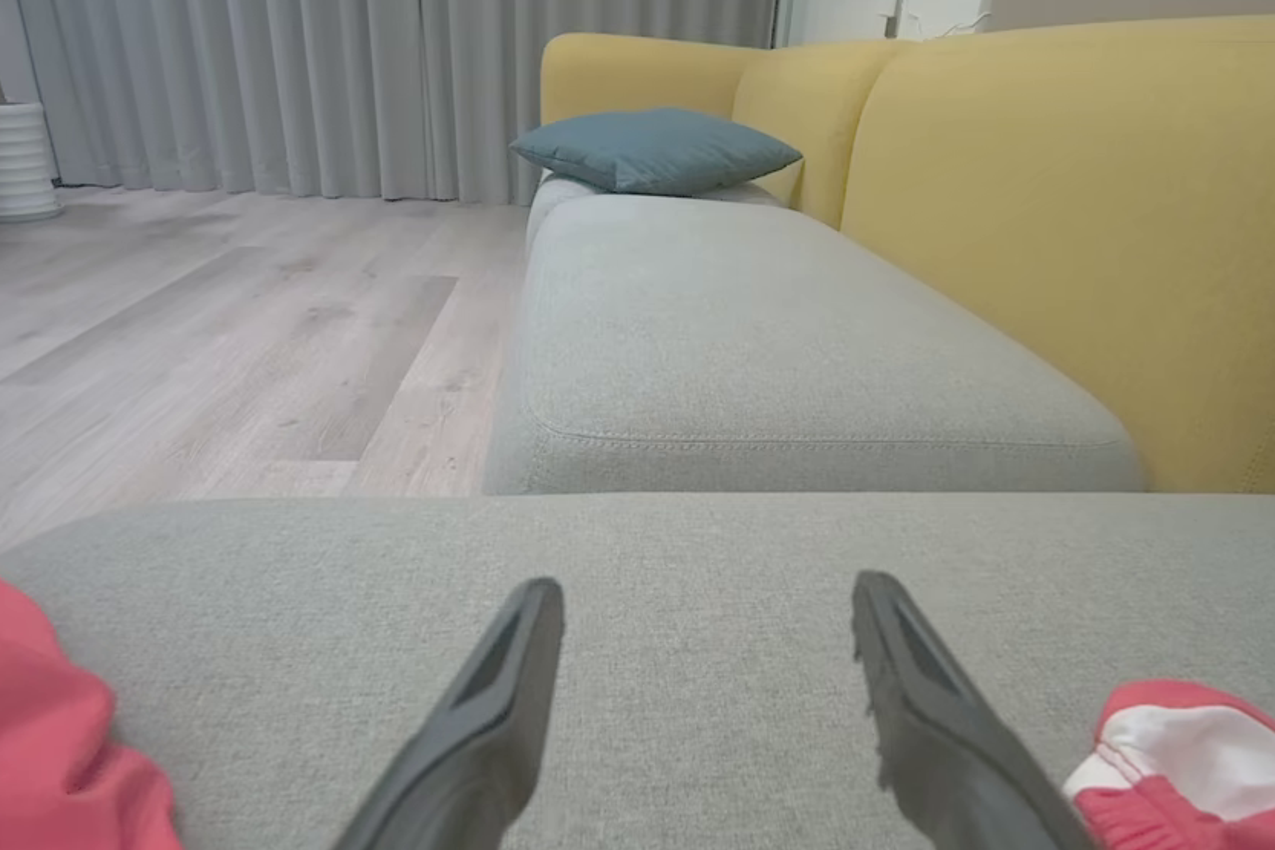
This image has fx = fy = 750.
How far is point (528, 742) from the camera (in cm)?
8.2
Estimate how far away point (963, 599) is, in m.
0.321
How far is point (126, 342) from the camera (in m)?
1.543
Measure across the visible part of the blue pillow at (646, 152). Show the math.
True span ≈ 63.3 cm
Edges: (516, 152), (798, 152)
Span in pixels = 798 - 516 = 282 px
